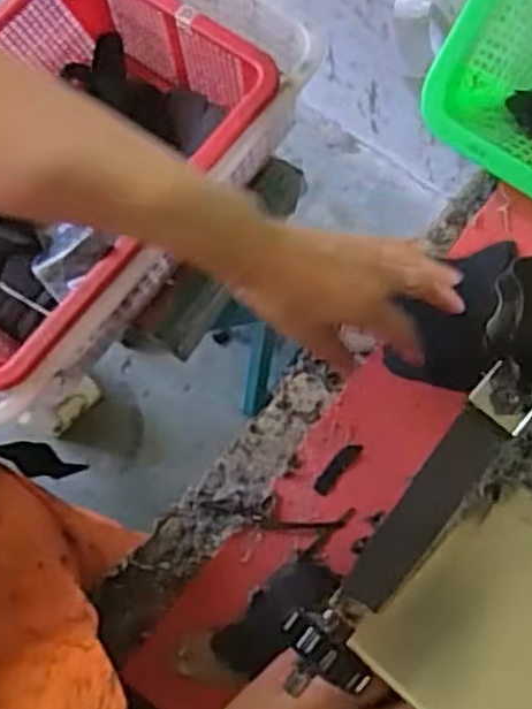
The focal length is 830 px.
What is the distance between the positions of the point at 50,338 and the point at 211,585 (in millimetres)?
297

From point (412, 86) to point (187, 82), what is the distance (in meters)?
0.37

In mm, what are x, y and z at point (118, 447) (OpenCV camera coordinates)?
(-219, 138, 1348)

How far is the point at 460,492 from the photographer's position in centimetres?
29.9

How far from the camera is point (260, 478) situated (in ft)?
1.86

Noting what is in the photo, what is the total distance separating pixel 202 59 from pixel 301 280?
1.506 feet

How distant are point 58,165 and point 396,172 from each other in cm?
101.7

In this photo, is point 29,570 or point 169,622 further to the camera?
point 169,622

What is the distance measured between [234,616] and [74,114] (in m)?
0.32

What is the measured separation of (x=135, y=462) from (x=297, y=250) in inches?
35.74

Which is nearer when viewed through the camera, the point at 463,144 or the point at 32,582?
the point at 32,582

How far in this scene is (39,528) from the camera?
1.556 feet

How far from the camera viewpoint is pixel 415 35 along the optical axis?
979 millimetres

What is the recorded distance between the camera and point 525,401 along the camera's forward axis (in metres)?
0.27

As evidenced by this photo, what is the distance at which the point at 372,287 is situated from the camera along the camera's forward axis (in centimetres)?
49.9

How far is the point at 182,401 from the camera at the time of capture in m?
1.35

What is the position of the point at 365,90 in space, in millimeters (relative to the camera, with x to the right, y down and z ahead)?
(151, -401, 1225)

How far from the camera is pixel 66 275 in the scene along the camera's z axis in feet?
2.64

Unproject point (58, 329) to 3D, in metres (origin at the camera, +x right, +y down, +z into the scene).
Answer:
(-0.173, -0.024, 0.751)

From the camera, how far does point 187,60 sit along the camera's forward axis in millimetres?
874
